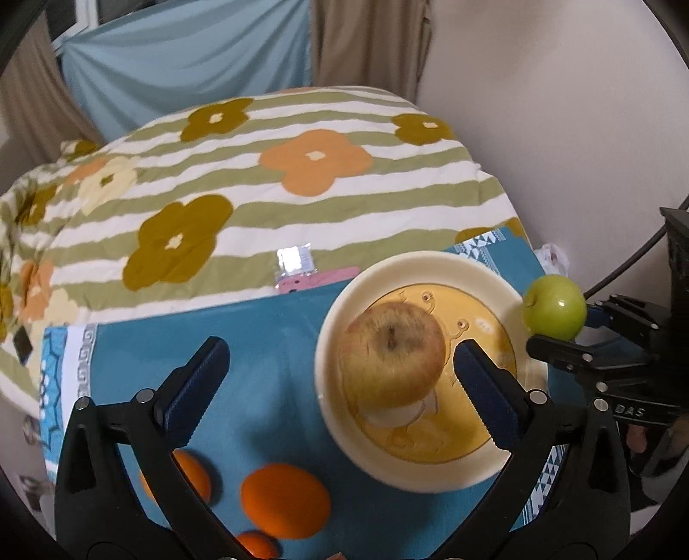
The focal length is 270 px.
Pick the nearer of the spot at pixel (287, 460) and the spot at pixel (438, 126). spot at pixel (287, 460)
Less than 30 cm between the lens and the spot at pixel (356, 155)? (yes/no) No
Camera-to-spot at pixel (401, 291) range? I need it in centimeters. Digits only. 23.6
